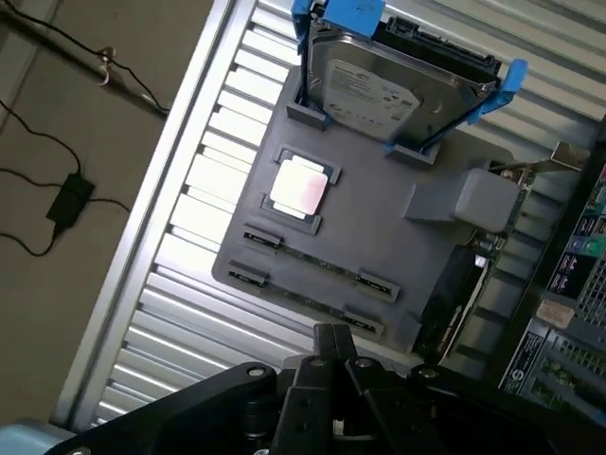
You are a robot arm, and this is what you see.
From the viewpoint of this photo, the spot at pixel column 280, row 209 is 32 cm away.
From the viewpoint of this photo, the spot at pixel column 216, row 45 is 34 cm away.
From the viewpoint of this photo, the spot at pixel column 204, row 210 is 35 cm away.
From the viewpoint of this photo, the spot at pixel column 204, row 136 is 34 cm away.
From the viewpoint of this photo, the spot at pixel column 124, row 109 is 121 cm away.
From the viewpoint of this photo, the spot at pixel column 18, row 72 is 121 cm away.
